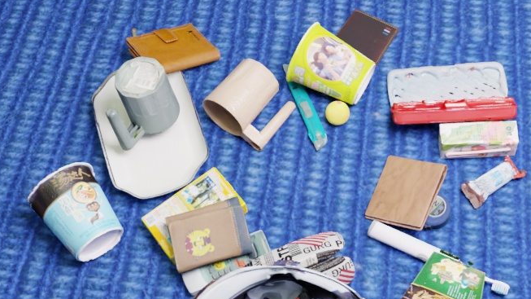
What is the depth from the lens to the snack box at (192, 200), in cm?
115.5
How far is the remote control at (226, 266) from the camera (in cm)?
111.8
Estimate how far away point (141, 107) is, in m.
1.14
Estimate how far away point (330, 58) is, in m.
1.19
